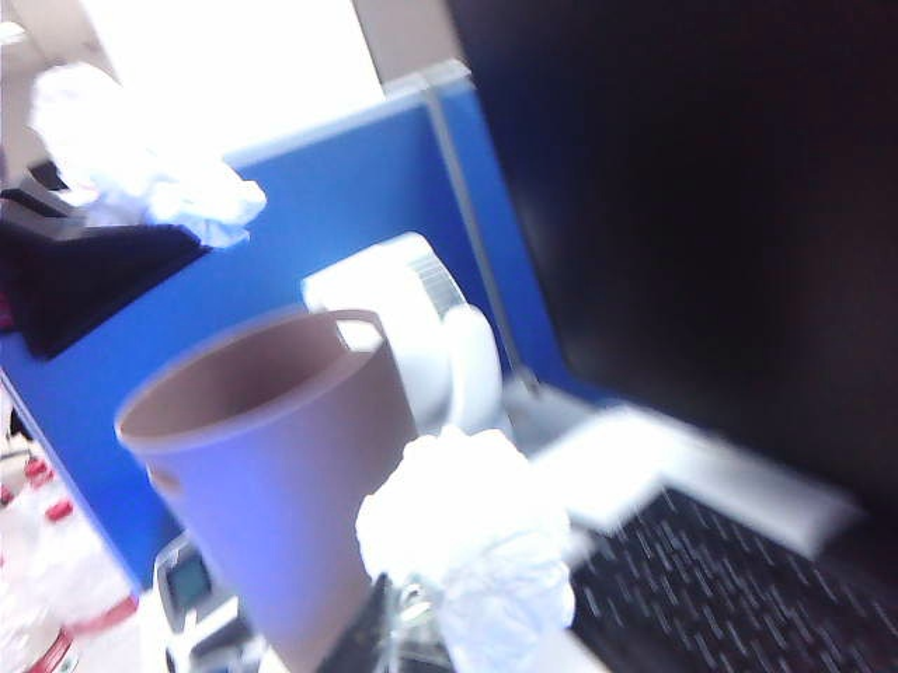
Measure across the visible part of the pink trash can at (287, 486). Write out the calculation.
Real size ≈ 17.4 cm
Endpoints: (200, 548), (408, 402)
Apparent size = sqrt((408 - 200)^2 + (548 - 402)^2) = 254 px
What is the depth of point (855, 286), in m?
0.30
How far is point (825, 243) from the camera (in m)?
0.30
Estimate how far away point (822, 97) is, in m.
0.27
